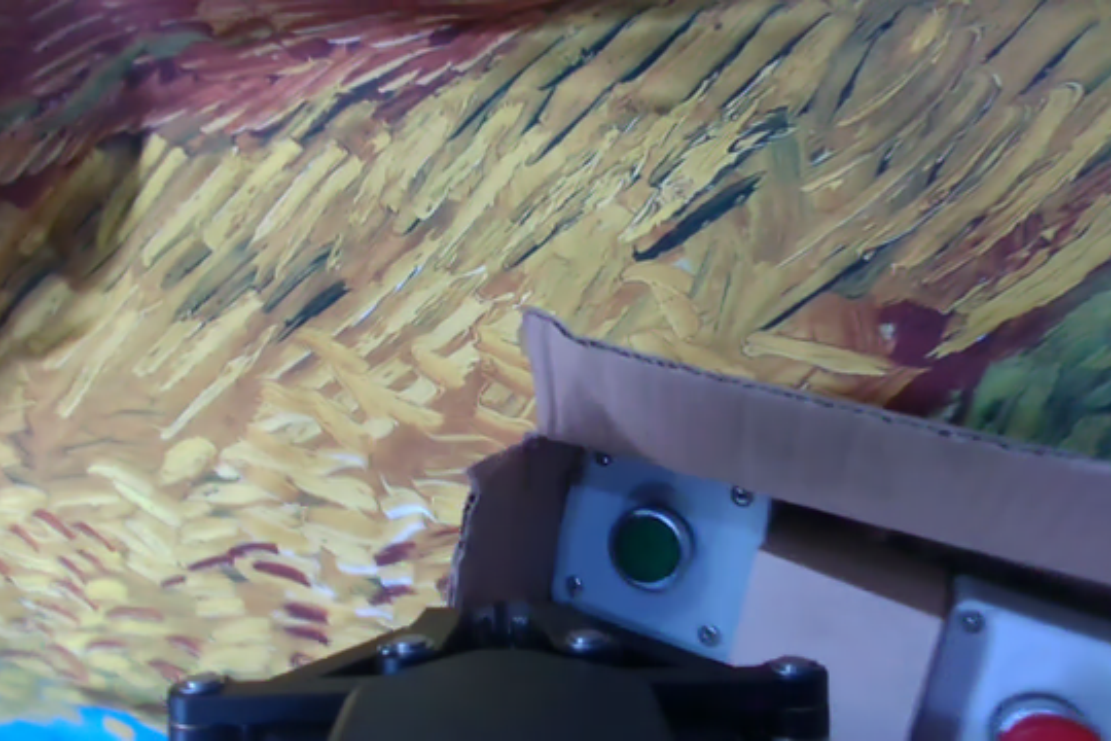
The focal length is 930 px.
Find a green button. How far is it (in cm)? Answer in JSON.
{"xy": [647, 542], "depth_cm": 33.7}
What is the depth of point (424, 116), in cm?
45.9
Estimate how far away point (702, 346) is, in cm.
41.4
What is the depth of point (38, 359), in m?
0.541
